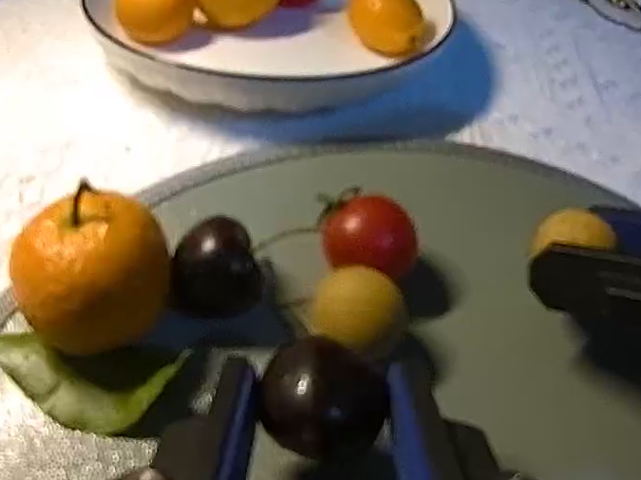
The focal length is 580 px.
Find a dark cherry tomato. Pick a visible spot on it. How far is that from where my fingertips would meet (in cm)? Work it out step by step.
Where the fingertips would meet: at (319, 386), depth ~ 13.1 cm
Dark cherry tomato: at (324, 396), depth ~ 11.3 cm
Ahead = object depth - fingertip depth = 11.3 - 13.1 = -1.8 cm
Right of the fingertips ~ 0.1 cm
Down from the fingertips ~ -0.2 cm
Distance = sqrt(ahead**2 + right**2 + down**2) = sqrt((-1.8)**2 + 0.1**2 + (-0.2)**2) = 1.8 cm
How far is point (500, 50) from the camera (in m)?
0.30
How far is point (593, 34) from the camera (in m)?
0.33
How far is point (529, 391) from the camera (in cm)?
15.9
